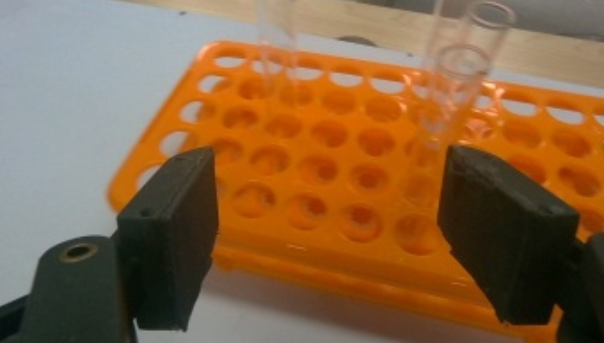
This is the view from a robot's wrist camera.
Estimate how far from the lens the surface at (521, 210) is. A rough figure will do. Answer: That's 7 centimetres.
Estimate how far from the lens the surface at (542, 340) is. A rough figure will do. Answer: That's 15 centimetres.
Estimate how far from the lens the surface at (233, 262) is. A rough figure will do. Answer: That's 17 centimetres.
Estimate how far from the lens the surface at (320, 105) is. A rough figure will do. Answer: That's 20 centimetres.
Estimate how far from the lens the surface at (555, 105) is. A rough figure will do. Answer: That's 20 centimetres.
